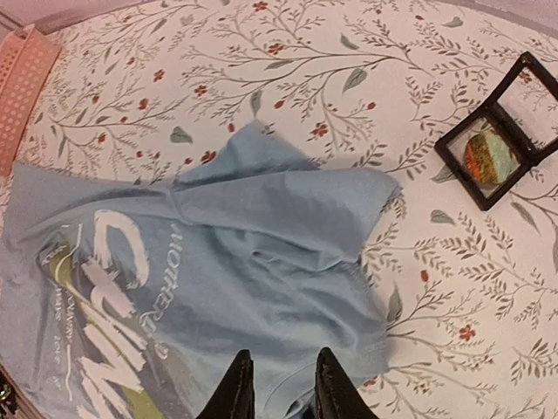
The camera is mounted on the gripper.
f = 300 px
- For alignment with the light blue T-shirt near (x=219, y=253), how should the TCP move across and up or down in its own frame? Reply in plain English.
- Shift 55 mm left and 59 mm down.
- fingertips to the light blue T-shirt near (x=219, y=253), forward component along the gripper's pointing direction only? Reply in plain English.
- It's 154 mm.
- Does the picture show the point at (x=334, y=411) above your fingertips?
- No.
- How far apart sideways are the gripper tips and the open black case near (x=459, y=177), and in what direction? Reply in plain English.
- 144 mm right.
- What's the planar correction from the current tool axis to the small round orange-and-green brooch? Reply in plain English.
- It needs 164 mm right and 40 mm up.
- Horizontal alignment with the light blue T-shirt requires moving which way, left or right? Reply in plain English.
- Confirmed: left.
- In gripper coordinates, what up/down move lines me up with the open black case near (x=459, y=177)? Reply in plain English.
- You'd move 20 mm up.
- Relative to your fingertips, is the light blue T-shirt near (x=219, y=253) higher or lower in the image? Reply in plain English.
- The light blue T-shirt near (x=219, y=253) is higher in the image.
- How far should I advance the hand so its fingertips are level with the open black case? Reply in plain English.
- It's 137 mm.
